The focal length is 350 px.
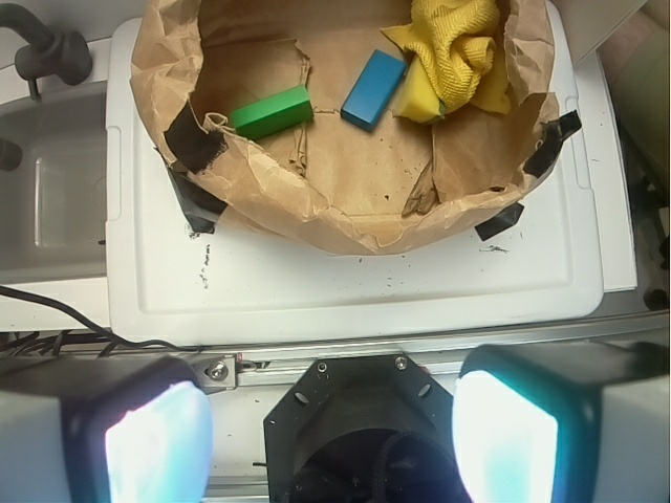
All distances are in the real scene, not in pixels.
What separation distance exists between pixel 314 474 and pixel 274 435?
0.070 meters

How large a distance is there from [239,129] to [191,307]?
0.476 feet

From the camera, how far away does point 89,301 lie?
0.282 m

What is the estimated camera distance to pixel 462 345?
27.5 centimetres

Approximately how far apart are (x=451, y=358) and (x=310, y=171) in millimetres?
189

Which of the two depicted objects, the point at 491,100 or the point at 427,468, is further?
the point at 491,100

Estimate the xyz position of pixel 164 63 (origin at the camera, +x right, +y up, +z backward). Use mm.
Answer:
(-87, 109, -188)

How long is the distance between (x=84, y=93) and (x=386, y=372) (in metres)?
0.353

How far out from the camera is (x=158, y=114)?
17.0 centimetres

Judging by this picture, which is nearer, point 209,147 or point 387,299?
point 209,147

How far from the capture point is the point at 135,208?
0.282 m

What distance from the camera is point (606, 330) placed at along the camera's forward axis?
0.277 metres

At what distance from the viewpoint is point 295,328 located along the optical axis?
276 mm

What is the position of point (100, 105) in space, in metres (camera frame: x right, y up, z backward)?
(-0.195, 0.135, -0.294)

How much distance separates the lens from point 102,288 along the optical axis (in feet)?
0.927

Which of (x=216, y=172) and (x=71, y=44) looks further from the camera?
(x=71, y=44)

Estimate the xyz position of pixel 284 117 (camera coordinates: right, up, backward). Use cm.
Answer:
(-2.6, 10.7, -26.4)

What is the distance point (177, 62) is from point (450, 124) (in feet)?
0.680

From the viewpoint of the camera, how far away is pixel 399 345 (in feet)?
0.899

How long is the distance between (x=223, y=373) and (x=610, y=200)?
357 millimetres

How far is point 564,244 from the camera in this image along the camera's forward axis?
0.915 feet
